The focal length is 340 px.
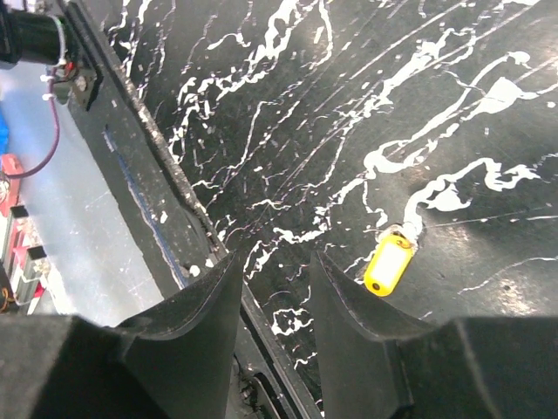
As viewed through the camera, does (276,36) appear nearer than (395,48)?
No

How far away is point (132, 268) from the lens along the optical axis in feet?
1.586

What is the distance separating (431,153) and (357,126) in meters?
0.053

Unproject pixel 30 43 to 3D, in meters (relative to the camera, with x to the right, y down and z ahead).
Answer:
(-0.317, -0.216, 0.430)

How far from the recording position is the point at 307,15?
24.0 centimetres

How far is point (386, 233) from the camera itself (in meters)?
0.233

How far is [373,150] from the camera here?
0.750ft

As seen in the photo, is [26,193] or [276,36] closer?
[276,36]

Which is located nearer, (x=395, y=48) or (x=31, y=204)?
(x=395, y=48)

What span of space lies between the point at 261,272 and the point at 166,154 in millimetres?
178

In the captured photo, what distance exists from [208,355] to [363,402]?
0.118 ft

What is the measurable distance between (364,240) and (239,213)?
0.416ft

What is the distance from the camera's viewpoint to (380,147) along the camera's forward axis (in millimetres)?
225

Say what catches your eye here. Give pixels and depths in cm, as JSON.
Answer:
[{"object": "yellow-headed key", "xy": [389, 264], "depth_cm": 23.2}]

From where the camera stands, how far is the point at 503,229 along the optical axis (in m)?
0.189

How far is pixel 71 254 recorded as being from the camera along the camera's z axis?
2.091ft

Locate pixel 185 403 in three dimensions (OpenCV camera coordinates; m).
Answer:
(-0.018, 0.037, 0.066)

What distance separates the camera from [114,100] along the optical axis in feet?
1.429
